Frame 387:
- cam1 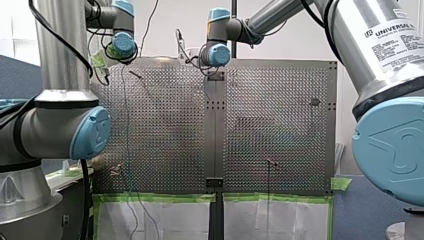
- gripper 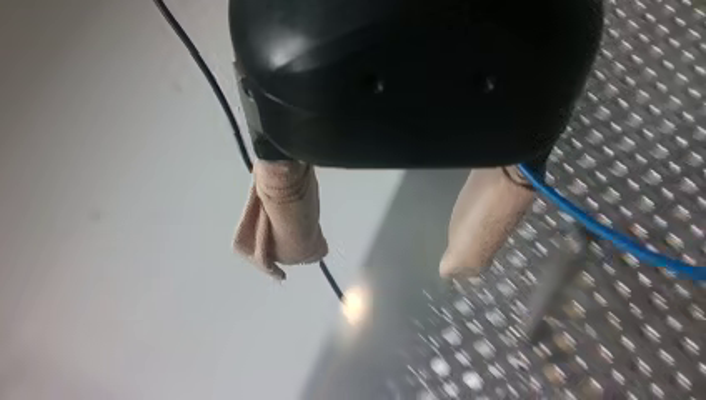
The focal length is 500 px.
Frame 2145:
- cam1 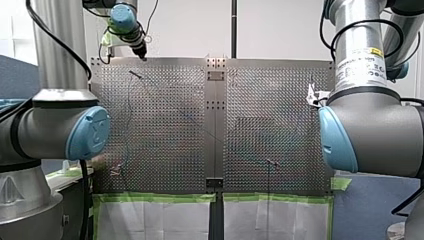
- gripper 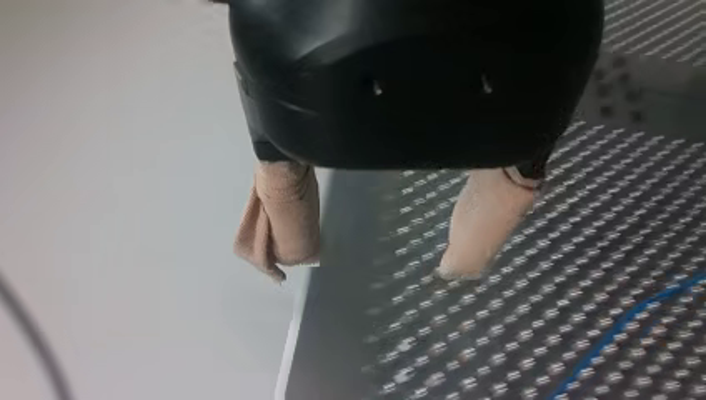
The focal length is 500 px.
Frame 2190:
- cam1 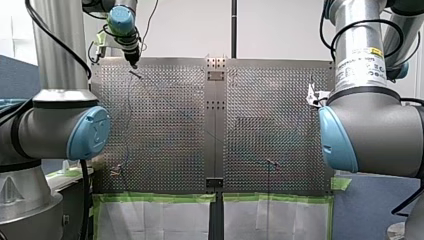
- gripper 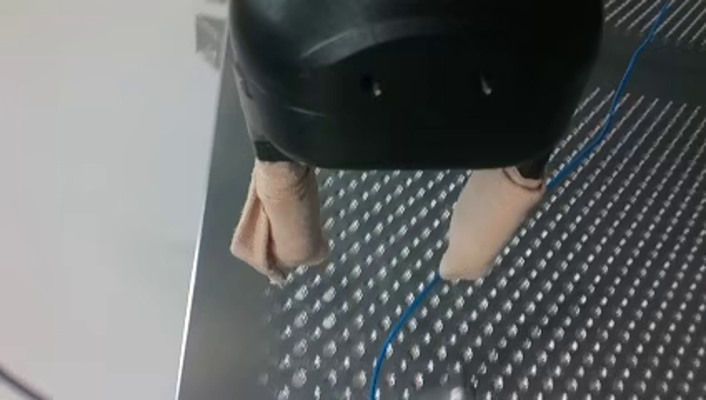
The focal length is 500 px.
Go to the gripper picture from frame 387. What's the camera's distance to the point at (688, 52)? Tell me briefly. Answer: 35.5 centimeters or so.
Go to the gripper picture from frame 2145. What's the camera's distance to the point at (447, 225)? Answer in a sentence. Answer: The point at (447, 225) sits about 39.9 centimeters away.
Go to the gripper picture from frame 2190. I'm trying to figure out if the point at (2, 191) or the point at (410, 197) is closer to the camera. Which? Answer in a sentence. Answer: The point at (2, 191) is closer to the camera.
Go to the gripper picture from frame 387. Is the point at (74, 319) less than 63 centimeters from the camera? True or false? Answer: true
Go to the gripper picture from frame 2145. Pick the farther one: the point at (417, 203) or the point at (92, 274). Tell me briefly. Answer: the point at (417, 203)
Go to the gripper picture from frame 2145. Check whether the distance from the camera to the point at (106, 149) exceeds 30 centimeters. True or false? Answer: true
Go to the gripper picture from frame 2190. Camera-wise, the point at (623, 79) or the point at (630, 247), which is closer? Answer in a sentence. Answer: Pretty sure it's the point at (630, 247).
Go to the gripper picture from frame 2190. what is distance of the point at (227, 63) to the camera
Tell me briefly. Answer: Approximately 45.9 centimeters.
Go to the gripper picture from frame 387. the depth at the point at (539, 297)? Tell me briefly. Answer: About 30.6 centimeters from the camera.
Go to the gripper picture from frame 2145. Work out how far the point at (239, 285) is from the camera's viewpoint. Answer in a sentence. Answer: The camera is 35.0 centimeters from the point at (239, 285).
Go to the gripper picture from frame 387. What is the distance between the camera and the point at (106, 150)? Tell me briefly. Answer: About 42.8 centimeters from the camera.
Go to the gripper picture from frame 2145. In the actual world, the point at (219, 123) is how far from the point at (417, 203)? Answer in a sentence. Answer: The distance is about 18.8 centimeters.
